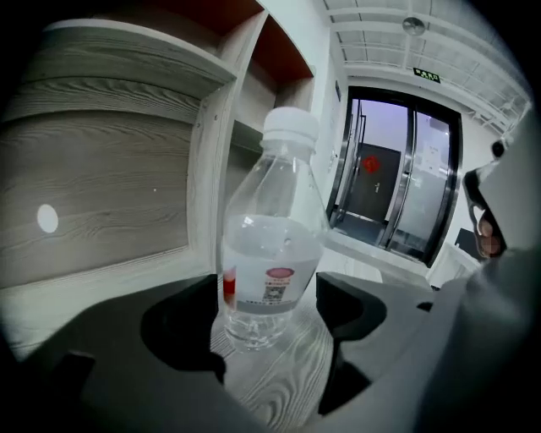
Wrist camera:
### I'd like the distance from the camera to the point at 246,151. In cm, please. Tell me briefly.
In camera coordinates, the point at 246,151 has a depth of 34.1 cm.

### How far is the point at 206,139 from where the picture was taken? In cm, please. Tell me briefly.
The point at 206,139 has a depth from the camera of 17.9 cm.

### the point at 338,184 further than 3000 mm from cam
No

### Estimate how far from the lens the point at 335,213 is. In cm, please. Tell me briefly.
The point at 335,213 has a depth from the camera of 232.0 cm.

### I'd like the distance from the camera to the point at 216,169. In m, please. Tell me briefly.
The point at 216,169 appears at a camera distance of 0.169 m.

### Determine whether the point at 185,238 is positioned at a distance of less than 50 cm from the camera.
Yes

